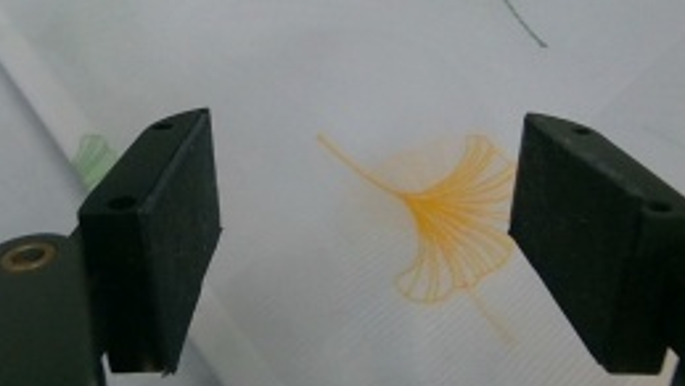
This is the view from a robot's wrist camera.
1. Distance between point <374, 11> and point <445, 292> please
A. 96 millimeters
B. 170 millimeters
A
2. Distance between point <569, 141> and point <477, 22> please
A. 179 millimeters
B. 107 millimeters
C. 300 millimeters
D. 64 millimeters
B
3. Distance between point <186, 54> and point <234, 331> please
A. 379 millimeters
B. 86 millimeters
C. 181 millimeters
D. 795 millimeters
B
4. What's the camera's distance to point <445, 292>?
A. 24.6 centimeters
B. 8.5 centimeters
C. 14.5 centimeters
C
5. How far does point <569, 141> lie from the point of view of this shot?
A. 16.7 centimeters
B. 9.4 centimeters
B
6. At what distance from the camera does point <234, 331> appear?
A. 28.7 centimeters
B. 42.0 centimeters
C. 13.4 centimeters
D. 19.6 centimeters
C
